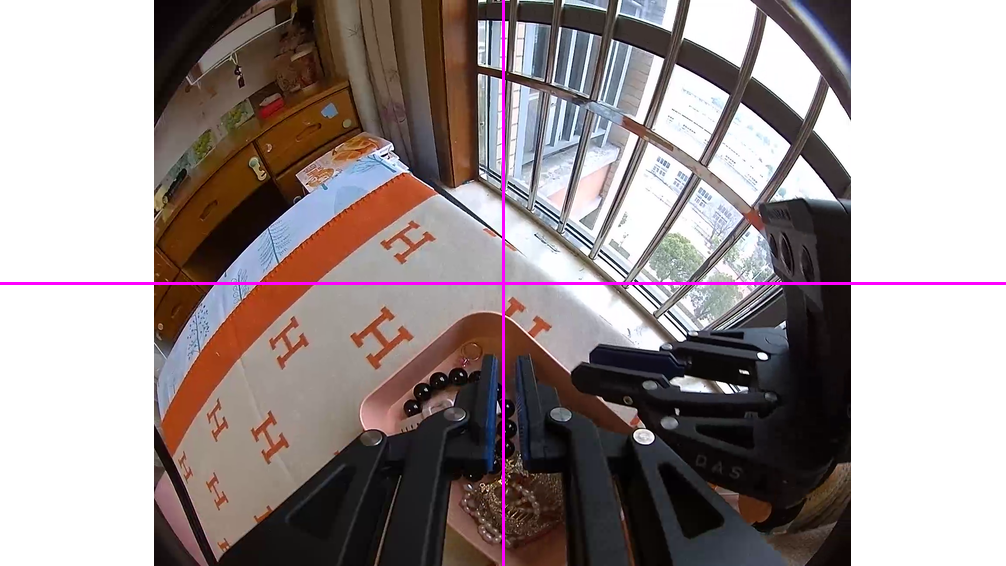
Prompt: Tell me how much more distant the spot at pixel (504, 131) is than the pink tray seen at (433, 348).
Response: 43.6 centimeters.

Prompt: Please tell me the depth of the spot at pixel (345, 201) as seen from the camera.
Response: 31.1 centimeters.

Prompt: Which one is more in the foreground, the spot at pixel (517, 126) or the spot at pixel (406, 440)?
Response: The spot at pixel (406, 440).

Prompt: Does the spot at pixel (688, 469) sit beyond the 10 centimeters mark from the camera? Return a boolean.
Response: False

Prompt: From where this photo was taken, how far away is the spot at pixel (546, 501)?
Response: 14.7 centimeters.

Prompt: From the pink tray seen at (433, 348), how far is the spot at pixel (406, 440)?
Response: 11.3 centimeters.

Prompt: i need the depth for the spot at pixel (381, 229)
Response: 28.2 centimeters.

